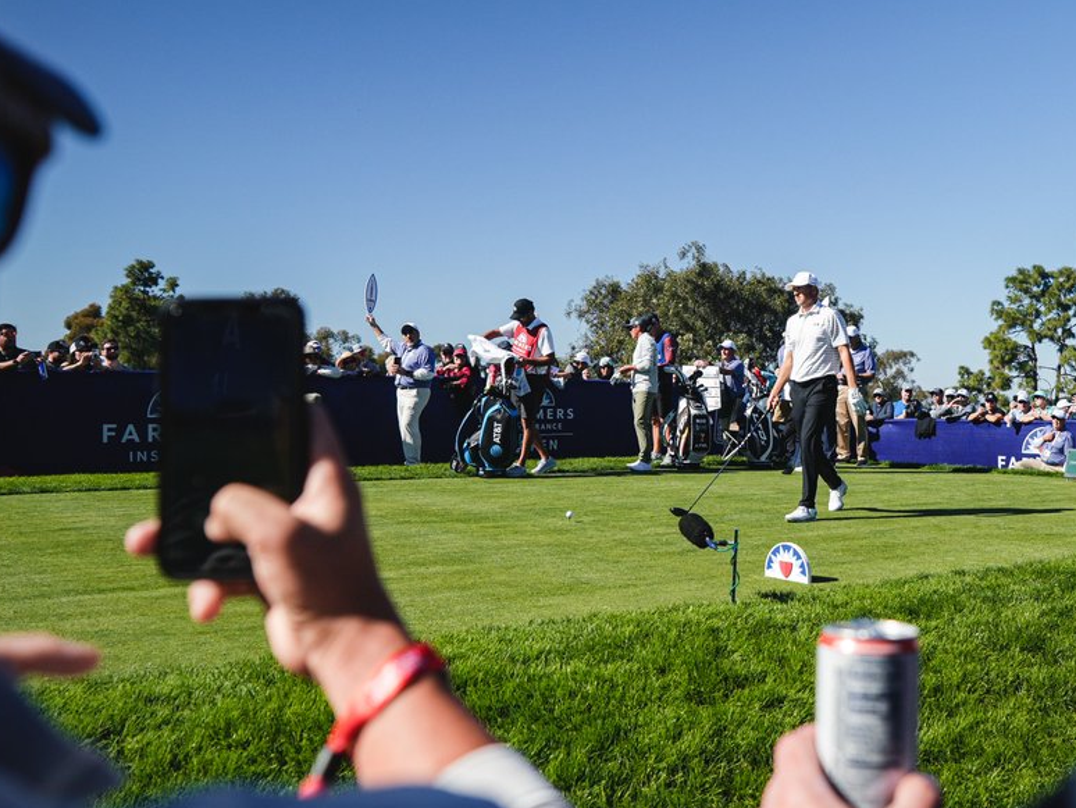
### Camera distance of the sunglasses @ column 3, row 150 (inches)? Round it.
23 inches

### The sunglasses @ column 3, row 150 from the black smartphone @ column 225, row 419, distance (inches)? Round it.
11 inches

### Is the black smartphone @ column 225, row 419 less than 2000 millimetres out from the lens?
yes

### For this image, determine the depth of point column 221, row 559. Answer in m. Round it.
0.82 metres

